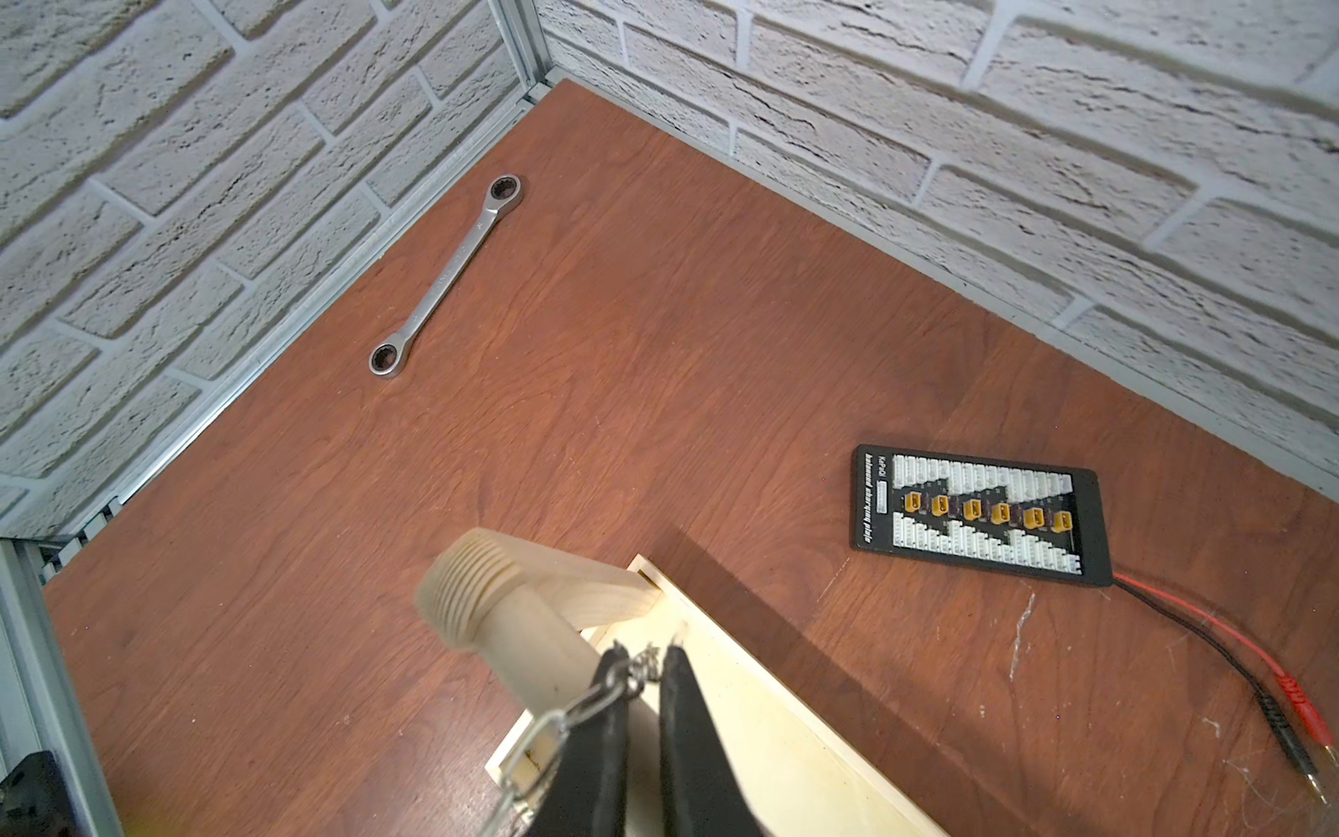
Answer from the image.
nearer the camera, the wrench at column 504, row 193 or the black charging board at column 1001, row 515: the black charging board
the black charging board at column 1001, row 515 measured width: 2.7 in
